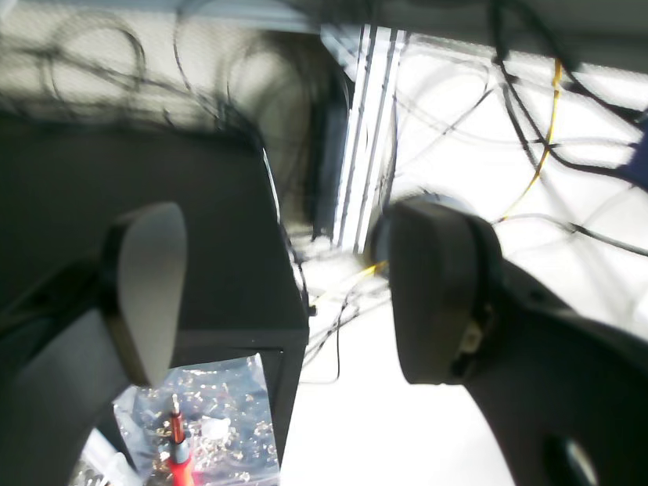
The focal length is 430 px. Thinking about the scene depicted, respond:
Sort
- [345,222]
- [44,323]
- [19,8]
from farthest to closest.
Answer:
[345,222] > [19,8] > [44,323]

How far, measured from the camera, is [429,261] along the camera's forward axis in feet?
0.285

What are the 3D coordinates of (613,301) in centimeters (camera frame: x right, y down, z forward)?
(66.0, 13.6, 100.7)

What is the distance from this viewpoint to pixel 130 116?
0.617 metres

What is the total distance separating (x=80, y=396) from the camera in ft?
0.244

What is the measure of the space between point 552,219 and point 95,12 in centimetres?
87.2

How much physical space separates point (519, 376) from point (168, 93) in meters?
0.653

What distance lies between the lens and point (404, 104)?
0.708 m

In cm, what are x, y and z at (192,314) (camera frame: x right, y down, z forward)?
(-8.3, 4.5, 26.1)

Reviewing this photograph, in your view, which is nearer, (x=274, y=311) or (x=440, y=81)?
(x=274, y=311)

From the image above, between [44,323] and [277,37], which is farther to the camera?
[277,37]

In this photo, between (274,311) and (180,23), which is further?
(180,23)

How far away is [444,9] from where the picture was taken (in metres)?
0.369

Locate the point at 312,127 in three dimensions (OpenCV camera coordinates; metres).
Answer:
(-0.019, -0.180, 0.674)

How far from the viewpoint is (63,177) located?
40.6cm

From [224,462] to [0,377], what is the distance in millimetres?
285

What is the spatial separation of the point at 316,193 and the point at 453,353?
0.621 metres

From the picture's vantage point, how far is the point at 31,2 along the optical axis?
1.624ft

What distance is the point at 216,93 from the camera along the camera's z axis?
635 mm

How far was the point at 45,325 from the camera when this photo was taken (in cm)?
6.7

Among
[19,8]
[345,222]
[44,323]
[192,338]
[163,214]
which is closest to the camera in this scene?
[44,323]

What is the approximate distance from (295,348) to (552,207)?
0.774 meters

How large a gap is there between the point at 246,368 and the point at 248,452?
8.4 centimetres
